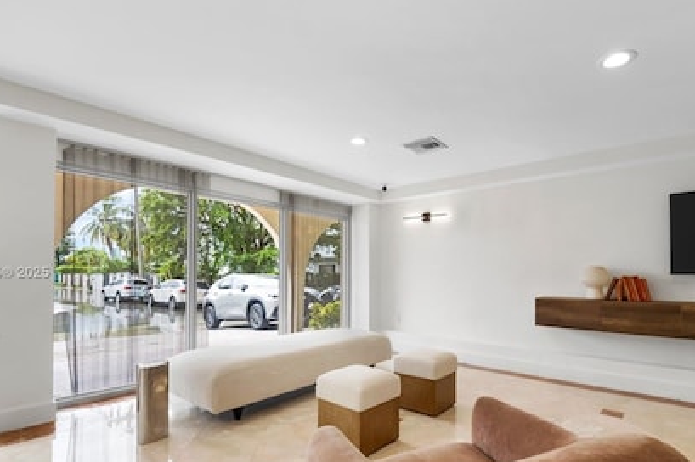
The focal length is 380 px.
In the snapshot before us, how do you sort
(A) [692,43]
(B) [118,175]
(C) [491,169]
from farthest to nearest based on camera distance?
(C) [491,169] > (B) [118,175] > (A) [692,43]

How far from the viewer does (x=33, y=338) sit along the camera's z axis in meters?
3.06

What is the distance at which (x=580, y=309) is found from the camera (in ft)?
12.1

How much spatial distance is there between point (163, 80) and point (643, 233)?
4456mm

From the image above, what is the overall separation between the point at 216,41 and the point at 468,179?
3.56 m

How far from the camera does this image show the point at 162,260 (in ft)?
13.6

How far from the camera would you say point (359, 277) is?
6.08 meters

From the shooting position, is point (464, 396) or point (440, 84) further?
point (464, 396)

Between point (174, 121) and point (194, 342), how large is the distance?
2.30m

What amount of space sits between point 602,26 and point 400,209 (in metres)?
4.00

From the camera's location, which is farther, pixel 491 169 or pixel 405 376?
pixel 491 169

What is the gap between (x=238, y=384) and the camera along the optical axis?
2.89 m

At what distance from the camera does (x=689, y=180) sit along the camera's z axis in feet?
11.4

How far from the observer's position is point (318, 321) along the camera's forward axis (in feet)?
19.1

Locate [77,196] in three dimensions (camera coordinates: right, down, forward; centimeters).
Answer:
(-240, -27, 371)

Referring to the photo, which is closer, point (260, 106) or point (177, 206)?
point (260, 106)

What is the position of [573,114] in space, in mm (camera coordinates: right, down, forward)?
(1889, -937, 3149)

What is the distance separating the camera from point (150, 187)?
4.16 m

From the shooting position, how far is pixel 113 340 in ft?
12.4

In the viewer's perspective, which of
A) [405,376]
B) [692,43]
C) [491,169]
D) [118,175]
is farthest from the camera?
[491,169]

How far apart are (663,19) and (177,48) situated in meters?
2.67

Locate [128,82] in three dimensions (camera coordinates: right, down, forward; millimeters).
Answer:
(-1490, -993, 2913)

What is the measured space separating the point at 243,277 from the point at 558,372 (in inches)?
158
